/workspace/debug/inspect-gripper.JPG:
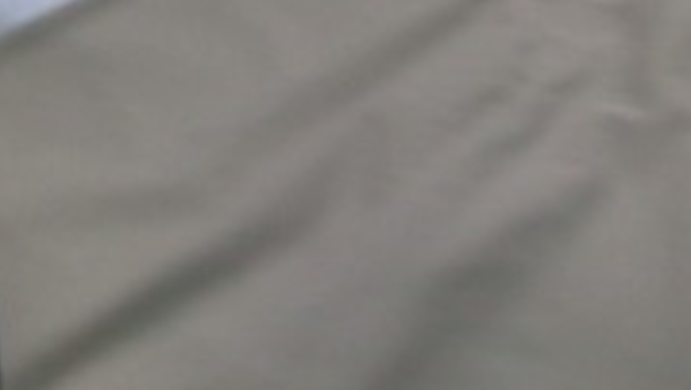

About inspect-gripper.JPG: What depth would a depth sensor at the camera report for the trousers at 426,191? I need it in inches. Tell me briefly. Approximately 8.2 in.
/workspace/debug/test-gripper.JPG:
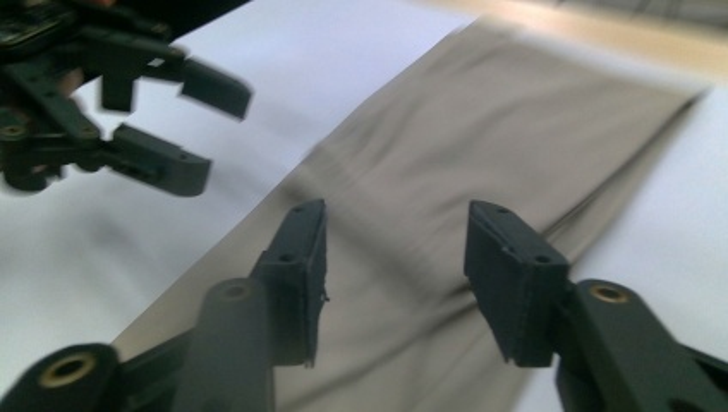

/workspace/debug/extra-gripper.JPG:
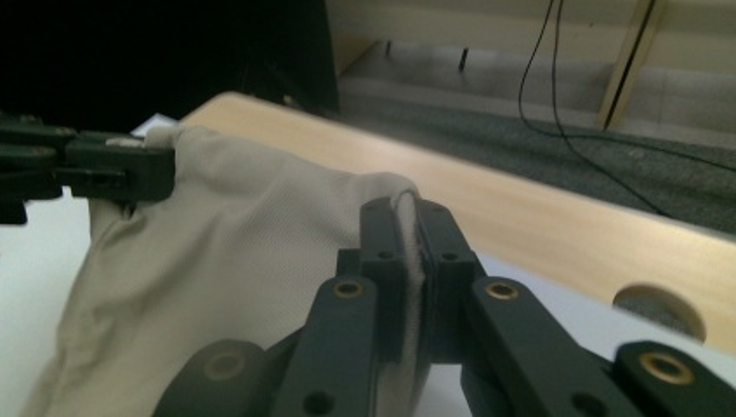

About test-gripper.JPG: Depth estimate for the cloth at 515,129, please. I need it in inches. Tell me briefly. Close to 10.0 in.
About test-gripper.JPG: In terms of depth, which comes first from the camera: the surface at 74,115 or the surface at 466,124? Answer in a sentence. The nearer one is the surface at 74,115.
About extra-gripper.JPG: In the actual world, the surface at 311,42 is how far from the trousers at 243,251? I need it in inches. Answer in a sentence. The distance is about 46.3 in.
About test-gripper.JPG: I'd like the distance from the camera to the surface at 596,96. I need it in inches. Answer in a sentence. I'd estimate 10.4 in.
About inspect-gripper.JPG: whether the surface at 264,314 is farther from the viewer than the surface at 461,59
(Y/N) N
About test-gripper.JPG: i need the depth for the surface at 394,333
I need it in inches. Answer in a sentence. It's about 7.2 in away.
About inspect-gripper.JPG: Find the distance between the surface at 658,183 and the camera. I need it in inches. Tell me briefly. Estimated at 8.2 in.
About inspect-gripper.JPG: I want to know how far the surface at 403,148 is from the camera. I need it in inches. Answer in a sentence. The depth is 8.7 in.
